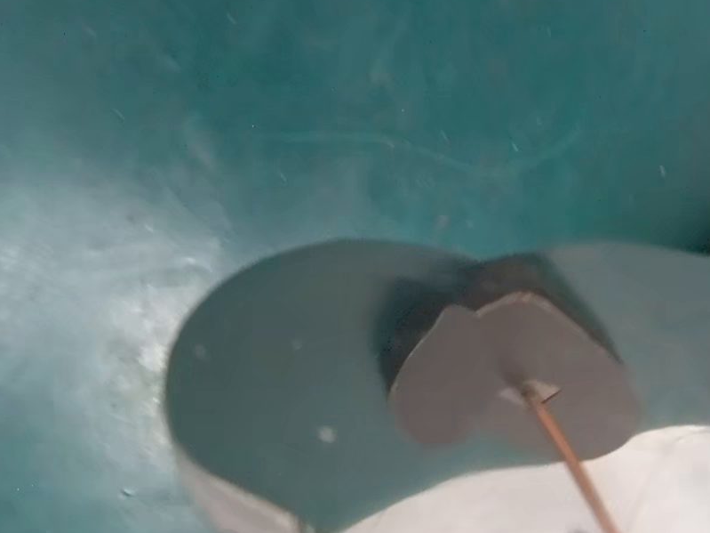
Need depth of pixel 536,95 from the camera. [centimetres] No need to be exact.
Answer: 20 cm.
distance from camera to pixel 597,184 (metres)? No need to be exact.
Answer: 0.22 m.
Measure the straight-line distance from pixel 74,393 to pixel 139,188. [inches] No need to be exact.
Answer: 3 in.
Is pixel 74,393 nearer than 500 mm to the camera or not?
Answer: Yep.
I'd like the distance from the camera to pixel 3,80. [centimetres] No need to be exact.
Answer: 16 cm.
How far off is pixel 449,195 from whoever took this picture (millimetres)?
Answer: 209 mm.
